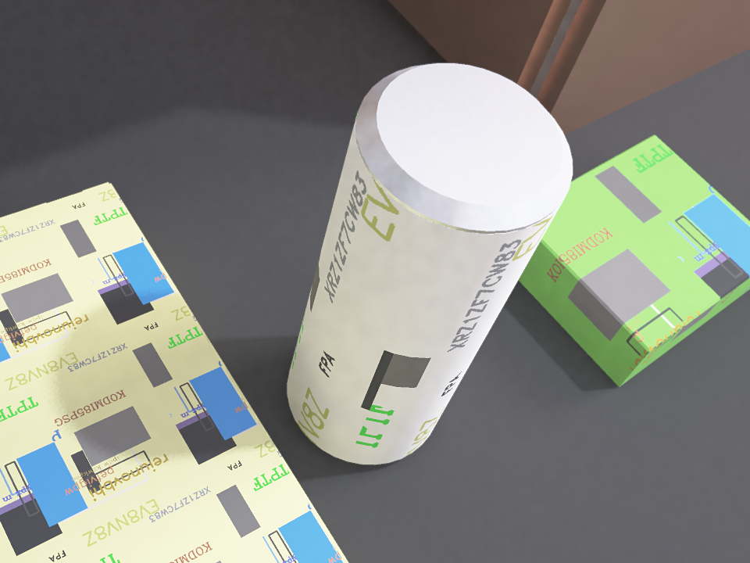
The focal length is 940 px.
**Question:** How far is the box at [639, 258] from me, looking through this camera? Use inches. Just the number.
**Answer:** 13.9

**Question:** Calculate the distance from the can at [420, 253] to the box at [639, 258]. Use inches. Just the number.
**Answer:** 6.5

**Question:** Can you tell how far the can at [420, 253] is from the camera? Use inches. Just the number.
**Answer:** 8.5

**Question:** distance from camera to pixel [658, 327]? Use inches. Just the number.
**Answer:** 13.2

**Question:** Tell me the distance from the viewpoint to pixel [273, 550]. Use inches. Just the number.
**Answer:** 10.1

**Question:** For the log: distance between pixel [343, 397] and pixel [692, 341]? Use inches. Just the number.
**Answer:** 6.5

